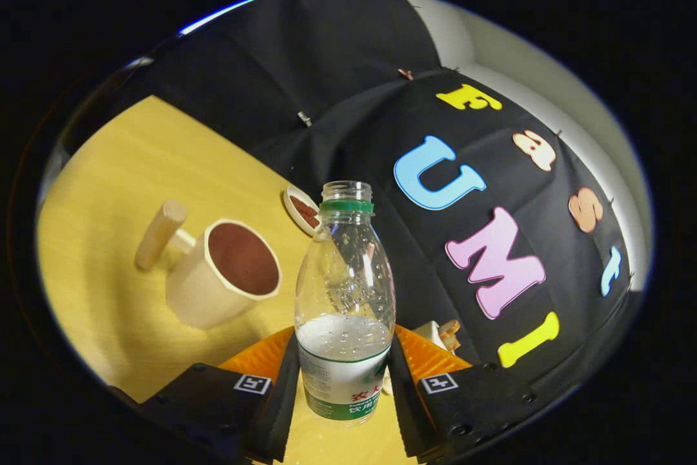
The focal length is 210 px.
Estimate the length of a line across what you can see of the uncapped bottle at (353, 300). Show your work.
Real size ≈ 5.4 cm
Opposite edges: (294, 299), (395, 302)
Apparent size = √((395 − 294)² + (302 − 299)²) = 101 px
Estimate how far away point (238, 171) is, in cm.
50.6
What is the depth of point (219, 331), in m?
0.174
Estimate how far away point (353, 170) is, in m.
0.897
